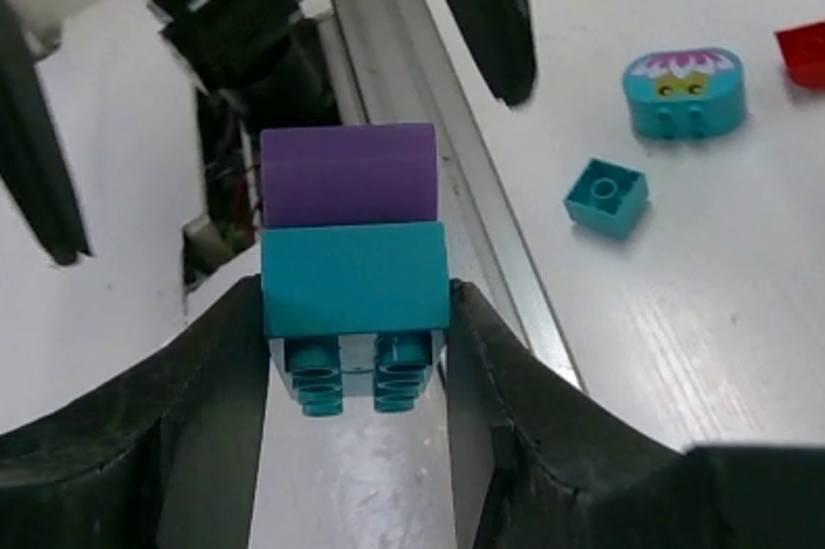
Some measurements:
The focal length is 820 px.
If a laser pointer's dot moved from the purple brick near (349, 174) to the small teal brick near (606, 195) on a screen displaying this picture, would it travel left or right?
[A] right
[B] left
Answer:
A
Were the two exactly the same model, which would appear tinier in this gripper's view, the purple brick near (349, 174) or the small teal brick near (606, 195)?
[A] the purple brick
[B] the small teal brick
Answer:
B
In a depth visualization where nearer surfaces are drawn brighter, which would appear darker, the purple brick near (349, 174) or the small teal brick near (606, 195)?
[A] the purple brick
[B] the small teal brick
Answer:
B
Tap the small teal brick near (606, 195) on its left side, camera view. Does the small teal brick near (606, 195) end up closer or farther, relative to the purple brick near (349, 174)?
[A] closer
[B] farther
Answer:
B
